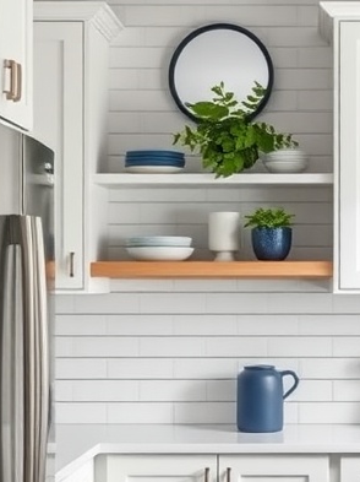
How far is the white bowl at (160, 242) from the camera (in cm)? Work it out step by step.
Edge pixels: (127, 241), (192, 241)
Actual size ≈ 23.7 cm
Size in pixels = 192 − 127 = 65 px
Focal length ≈ 1160 px
Distance from the camera = focal length × actual size / size in pixels = 1160 × 23.7 / 65 = 423.0 cm
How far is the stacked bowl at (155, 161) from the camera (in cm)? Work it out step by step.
Edge pixels: (124, 161), (186, 161)
Actual size ≈ 22.6 cm
Size in pixels = 186 − 124 = 62 px
Distance from the camera = focal length × actual size / size in pixels = 1160 × 22.6 / 62 = 422.8 cm
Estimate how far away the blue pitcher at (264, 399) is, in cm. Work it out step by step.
Edge pixels: (267, 365), (267, 434)
Actual size ≈ 24.8 cm
Size in pixels = 434 − 365 = 69 px
Distance from the camera = focal length × actual size / size in pixels = 1160 × 24.8 / 69 = 416.9 cm
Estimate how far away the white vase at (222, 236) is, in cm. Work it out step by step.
Edge pixels: (224, 211), (222, 261)
Actual size ≈ 18.6 cm
Size in pixels = √((224 − 222)² + (261 − 211)²) = 50 px
Distance from the camera = focal length × actual size / size in pixels = 1160 × 18.6 / 50 = 431.5 cm
